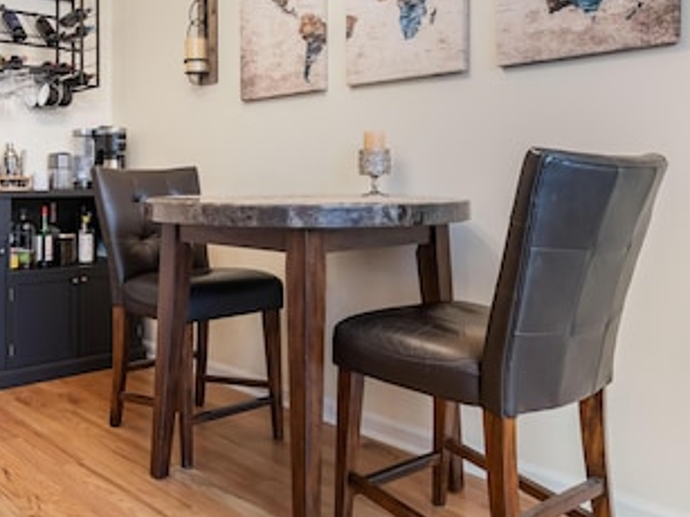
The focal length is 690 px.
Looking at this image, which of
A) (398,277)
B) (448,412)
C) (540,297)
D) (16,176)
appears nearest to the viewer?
(540,297)

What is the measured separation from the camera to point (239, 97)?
9.76 feet

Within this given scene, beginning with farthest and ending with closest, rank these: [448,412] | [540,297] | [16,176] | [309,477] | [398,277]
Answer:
[16,176] → [398,277] → [448,412] → [309,477] → [540,297]

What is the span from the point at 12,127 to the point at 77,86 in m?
0.40

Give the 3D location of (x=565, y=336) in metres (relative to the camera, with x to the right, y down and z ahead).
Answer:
(0.43, 0.15, 1.51)

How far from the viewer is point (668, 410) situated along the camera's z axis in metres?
1.99

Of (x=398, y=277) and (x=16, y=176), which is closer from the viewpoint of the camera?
(x=398, y=277)

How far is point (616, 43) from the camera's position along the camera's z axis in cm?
193

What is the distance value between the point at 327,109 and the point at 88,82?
5.02 feet

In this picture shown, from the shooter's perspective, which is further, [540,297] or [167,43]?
[167,43]

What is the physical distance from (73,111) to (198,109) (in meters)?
0.84

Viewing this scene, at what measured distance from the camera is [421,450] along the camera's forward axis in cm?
249

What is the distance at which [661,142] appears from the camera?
1.92m

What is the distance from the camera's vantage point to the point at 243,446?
8.09 feet

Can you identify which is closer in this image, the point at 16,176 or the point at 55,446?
the point at 55,446

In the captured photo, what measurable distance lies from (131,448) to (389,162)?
1.32 metres

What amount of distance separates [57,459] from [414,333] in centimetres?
134

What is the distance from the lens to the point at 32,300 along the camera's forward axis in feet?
9.78

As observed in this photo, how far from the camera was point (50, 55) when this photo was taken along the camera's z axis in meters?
3.39

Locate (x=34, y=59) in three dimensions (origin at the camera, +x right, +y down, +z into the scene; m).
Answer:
(-1.63, -1.04, 3.31)

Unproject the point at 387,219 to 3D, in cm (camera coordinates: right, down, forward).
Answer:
(9, -10, 168)

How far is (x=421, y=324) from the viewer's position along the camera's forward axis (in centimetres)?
170

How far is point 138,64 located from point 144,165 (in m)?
0.55
